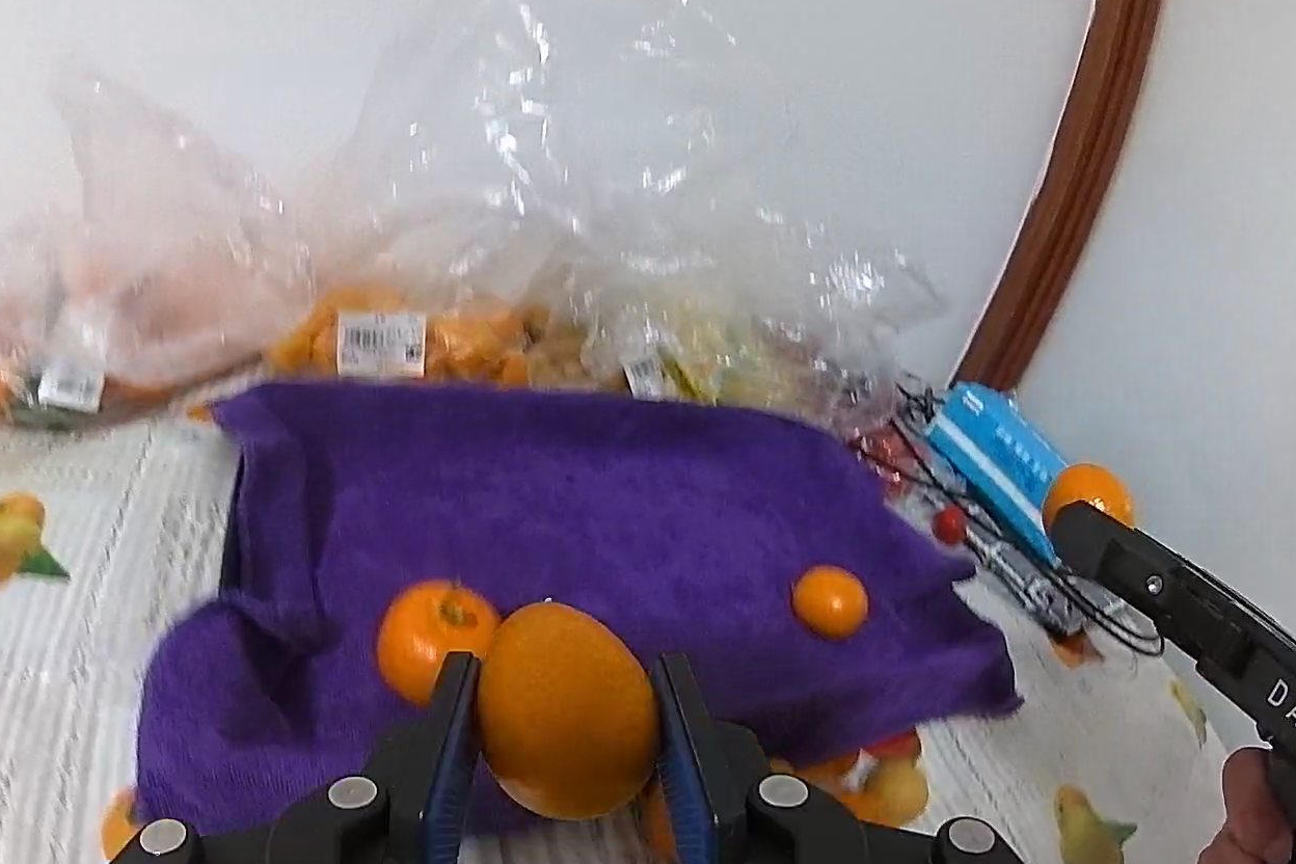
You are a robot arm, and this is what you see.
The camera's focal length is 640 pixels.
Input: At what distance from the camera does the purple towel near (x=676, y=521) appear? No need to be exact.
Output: About 33 centimeters from the camera.
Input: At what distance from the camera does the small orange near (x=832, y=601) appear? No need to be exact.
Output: About 27 centimeters from the camera.
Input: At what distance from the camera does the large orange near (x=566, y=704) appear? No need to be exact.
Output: About 10 centimeters from the camera.
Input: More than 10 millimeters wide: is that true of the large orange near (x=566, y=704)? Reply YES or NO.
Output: YES
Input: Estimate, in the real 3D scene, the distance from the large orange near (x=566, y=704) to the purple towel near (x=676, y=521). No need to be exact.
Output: It's about 24 centimeters.
